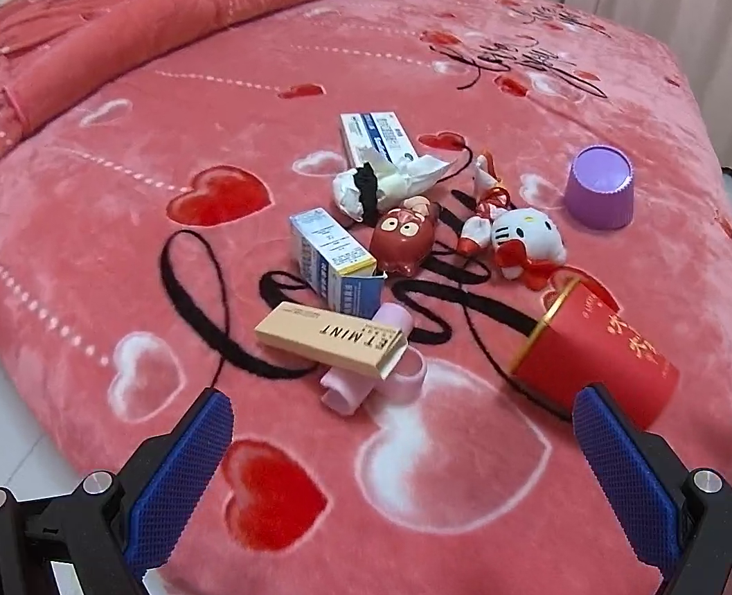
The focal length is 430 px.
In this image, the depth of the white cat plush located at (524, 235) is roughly 27.9 cm.
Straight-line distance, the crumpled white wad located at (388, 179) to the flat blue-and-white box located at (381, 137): 8.9 cm.
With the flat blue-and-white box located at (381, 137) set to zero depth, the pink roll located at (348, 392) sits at -16.7 cm.
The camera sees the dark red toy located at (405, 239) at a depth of 27.6 cm.
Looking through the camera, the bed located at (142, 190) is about 35.6 cm away.
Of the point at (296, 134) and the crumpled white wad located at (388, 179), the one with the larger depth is the point at (296, 134).
